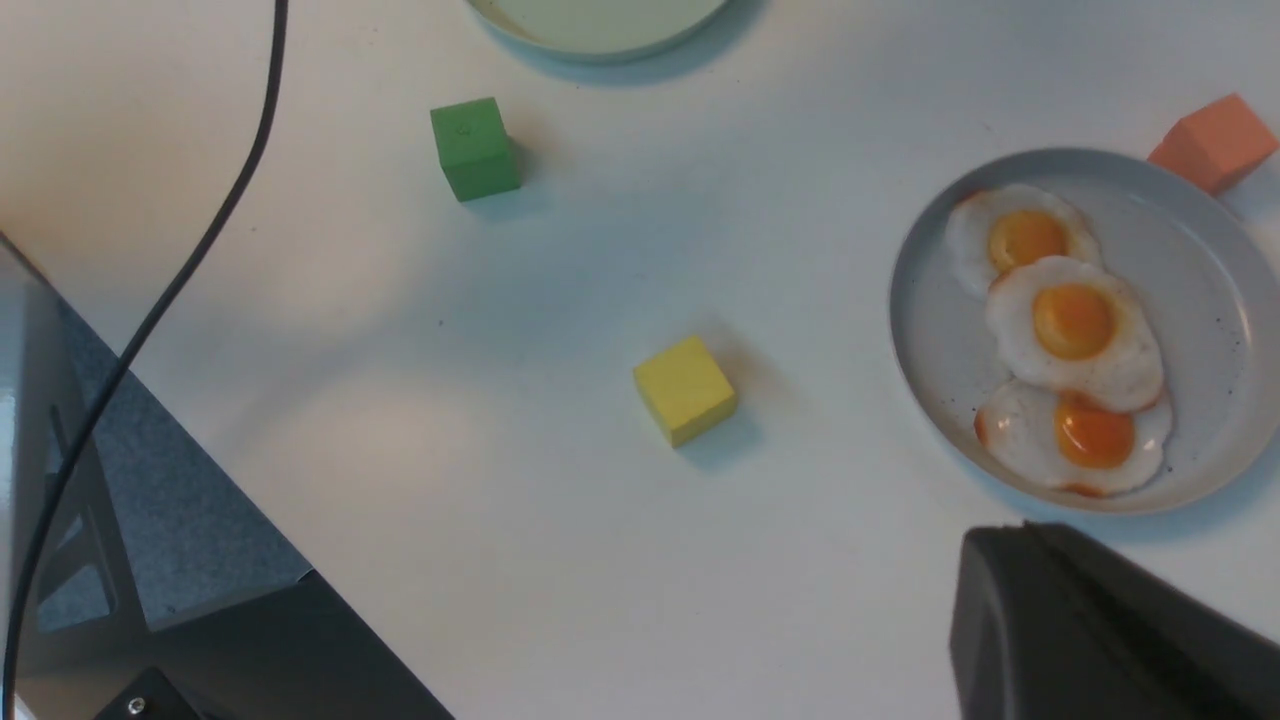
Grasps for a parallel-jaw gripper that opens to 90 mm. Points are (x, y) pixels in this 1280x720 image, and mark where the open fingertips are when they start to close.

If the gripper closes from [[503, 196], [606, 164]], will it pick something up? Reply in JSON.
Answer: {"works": false, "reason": "finger_hits_object"}

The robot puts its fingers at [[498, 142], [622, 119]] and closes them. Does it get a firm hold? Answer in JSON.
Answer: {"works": false, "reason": "finger_hits_object"}

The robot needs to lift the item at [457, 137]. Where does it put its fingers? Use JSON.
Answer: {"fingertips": [[429, 172], [534, 149]]}

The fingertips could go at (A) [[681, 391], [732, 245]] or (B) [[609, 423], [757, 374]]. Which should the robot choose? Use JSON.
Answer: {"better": "B", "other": "finger_hits_object"}

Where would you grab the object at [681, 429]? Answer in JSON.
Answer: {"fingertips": [[634, 429], [735, 370]]}

